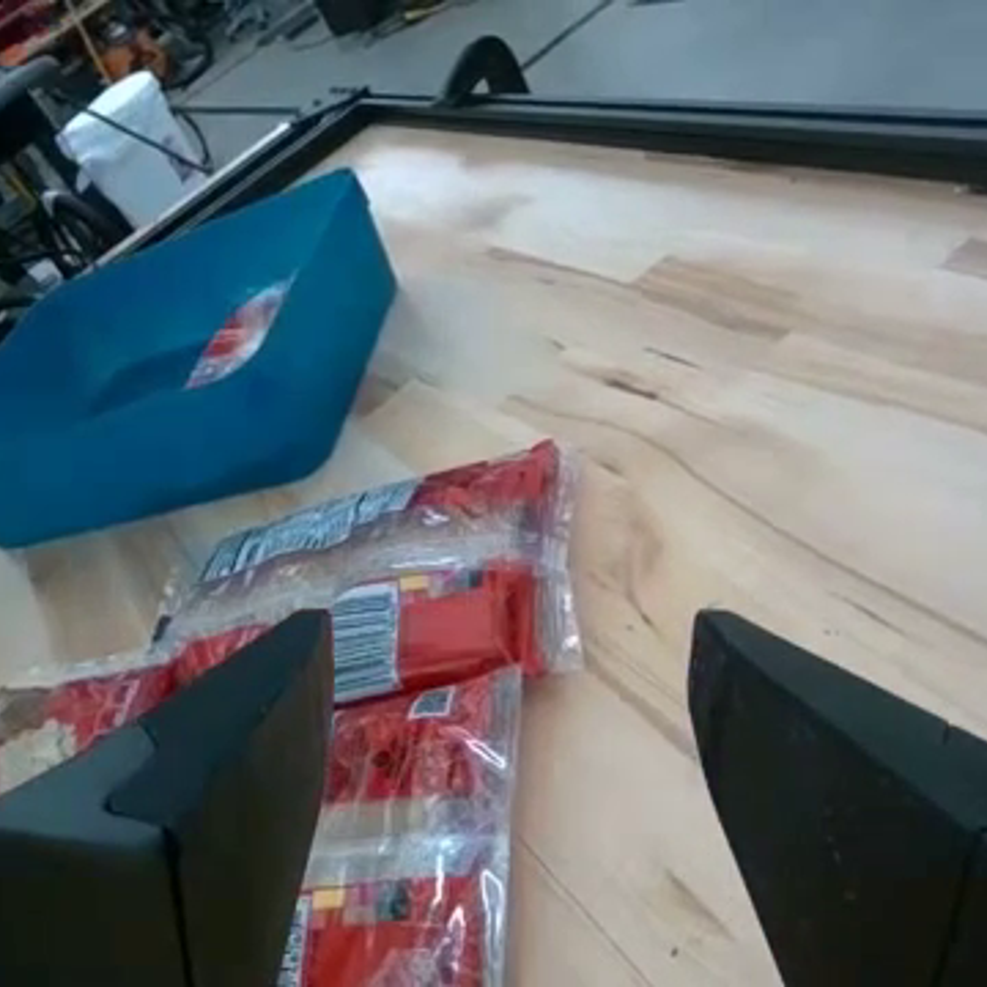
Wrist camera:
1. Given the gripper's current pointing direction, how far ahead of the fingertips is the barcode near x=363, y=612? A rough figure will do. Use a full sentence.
The forward distance from the fingertips along the approach axis to the barcode near x=363, y=612 is 16 centimetres.
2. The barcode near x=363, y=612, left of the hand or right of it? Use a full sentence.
The lateral correction needed for the barcode near x=363, y=612 is to the left.
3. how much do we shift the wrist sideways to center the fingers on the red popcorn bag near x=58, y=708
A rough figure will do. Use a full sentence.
The sideways correction needed to align the end effector with the red popcorn bag near x=58, y=708 is 15 centimetres left.
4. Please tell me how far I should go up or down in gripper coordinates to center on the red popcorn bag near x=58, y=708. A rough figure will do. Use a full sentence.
The up/down offset of the red popcorn bag near x=58, y=708 from the tool axis, in the gripper's own frame, is 13 centimetres down.
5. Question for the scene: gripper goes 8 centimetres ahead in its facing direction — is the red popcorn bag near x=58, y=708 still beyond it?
Yes.
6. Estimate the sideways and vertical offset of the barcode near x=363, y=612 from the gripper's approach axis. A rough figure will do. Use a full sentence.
The alignment correction needed for the barcode near x=363, y=612 in the gripper's frame is 3 centimetres left and 8 centimetres down.
